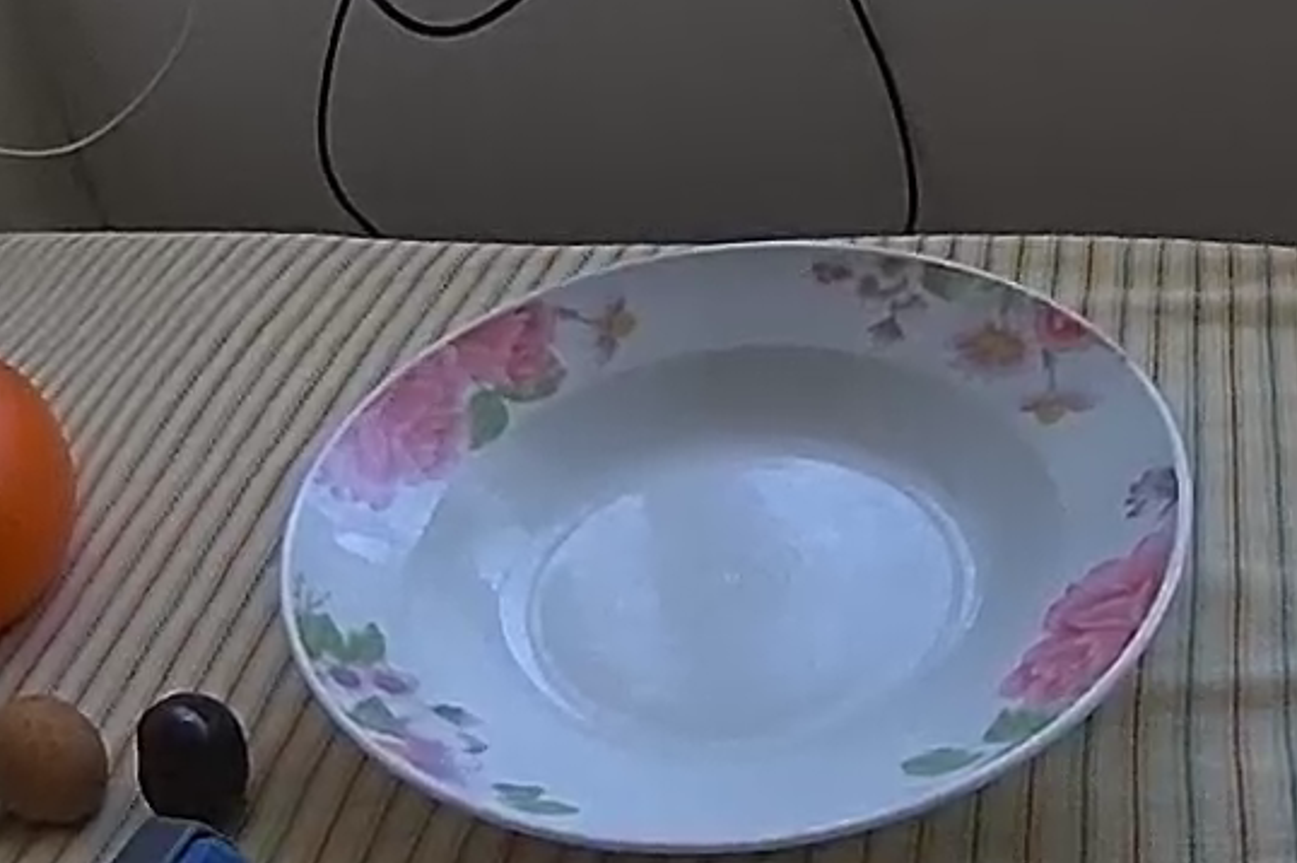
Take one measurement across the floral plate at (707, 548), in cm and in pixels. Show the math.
Physical size ≈ 17.1 cm
Opposite edges: (285, 587), (1190, 509)
Size in pixels = √((1190 − 285)² + (587 − 509)²) = 908 px
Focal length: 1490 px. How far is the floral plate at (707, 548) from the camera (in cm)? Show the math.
Distance from the camera = focal length × physical size / size in pixels = 1490 × 17.1 / 908 = 28.1 cm
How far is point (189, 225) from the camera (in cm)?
68.2
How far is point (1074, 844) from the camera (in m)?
0.246
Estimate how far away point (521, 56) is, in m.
0.601
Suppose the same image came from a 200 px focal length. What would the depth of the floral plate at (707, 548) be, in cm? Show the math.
Distance from the camera = focal length × physical size / size in pixels = 200 × 17.1 / 908 = 3.8 cm
